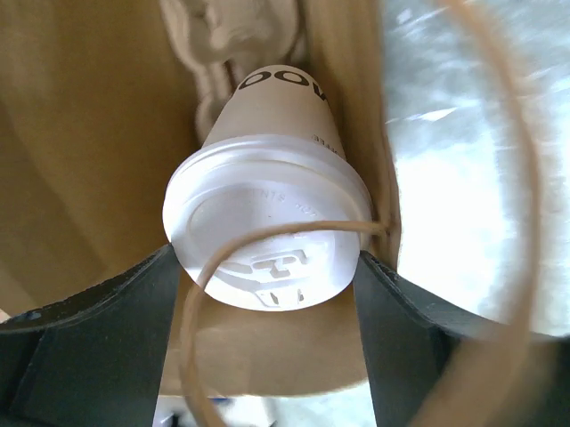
(1) From the camera, how far is the white paper coffee cup located at (267, 133) in centimetres? Number only.
Solution: 12.7
(2) Which of these is closer to the viewer: pixel (426, 166) or pixel (498, 33)?
Solution: pixel (498, 33)
(3) So how far away from us is pixel (299, 221) in this picture in centimetres? Number only.
Solution: 13.0
